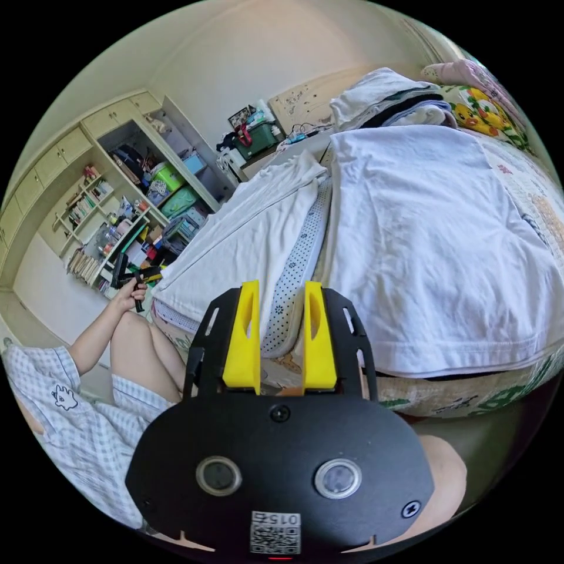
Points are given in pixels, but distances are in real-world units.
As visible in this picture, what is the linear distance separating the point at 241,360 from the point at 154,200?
2.86 meters

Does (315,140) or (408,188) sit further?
(315,140)

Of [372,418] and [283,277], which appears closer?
[372,418]

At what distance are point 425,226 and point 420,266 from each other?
5.4 cm

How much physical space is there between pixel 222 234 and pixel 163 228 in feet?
7.72

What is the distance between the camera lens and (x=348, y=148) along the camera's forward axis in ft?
0.77

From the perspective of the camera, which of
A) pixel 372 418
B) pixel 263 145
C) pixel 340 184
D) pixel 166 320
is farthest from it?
pixel 263 145

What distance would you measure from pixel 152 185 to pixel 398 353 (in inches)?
119.42

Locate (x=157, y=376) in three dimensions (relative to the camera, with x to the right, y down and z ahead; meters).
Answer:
(-0.364, 0.248, 0.359)

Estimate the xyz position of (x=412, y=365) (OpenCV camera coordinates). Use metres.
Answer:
(0.095, 0.055, 0.094)

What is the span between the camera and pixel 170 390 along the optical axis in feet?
1.21

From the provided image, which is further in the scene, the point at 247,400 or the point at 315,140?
the point at 315,140

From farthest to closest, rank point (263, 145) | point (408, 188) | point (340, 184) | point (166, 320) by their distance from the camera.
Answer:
point (263, 145)
point (166, 320)
point (340, 184)
point (408, 188)

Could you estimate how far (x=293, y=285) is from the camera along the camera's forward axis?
0.23 meters

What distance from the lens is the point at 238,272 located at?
11.47 inches

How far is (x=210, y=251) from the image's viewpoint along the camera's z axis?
16.72 inches

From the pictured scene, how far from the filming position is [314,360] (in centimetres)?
6.9

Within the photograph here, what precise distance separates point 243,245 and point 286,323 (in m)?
0.21

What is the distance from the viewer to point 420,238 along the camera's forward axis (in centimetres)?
12.6

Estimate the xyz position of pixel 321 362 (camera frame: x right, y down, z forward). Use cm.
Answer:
(1.6, 3.1, 6.8)

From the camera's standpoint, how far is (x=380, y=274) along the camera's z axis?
14.2 cm

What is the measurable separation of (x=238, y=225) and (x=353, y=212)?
31.0 centimetres

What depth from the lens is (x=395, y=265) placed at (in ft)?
0.44
